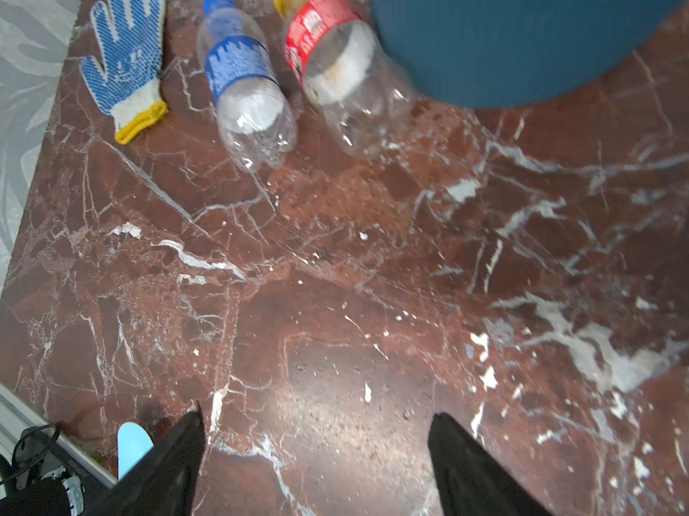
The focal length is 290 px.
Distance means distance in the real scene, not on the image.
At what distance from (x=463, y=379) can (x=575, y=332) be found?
72 millimetres

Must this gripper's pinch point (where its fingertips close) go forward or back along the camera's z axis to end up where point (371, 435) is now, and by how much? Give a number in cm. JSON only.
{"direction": "forward", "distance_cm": 12.7}

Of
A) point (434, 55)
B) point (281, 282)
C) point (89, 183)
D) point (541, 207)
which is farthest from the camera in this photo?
point (89, 183)

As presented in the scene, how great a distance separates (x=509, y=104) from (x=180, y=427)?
258mm

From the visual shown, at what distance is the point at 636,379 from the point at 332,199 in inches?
8.68

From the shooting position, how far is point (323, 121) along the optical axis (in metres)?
0.259

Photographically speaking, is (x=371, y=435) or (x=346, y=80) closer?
(x=346, y=80)

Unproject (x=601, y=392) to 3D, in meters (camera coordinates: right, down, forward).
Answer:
(0.152, 0.075, 0.192)

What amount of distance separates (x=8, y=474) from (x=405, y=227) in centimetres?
50.7

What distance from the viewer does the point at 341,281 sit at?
23.9 centimetres

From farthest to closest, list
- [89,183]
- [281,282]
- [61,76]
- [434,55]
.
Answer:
[61,76], [89,183], [281,282], [434,55]

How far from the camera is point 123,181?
1.040 feet

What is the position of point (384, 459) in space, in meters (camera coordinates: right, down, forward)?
(0.028, 0.138, 0.216)

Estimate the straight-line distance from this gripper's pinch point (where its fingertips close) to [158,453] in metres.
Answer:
0.043

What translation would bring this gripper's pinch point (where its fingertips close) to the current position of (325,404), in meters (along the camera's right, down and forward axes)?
(-0.004, 0.058, 0.138)

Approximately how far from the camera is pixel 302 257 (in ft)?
0.819

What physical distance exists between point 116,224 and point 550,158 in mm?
416

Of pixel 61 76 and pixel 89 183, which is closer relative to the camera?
pixel 89 183

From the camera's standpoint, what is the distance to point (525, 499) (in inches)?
2.55

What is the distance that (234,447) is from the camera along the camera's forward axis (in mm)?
246

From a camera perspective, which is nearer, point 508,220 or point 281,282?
point 508,220

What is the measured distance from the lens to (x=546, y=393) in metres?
0.198

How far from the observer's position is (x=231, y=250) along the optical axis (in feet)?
0.880

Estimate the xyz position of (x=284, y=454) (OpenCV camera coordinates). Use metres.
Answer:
(-0.050, 0.152, 0.235)

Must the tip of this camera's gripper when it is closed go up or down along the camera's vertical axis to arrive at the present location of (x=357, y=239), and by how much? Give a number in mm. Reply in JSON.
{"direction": "up", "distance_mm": 65}

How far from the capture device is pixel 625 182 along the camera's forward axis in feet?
0.660

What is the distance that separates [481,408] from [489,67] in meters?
0.202
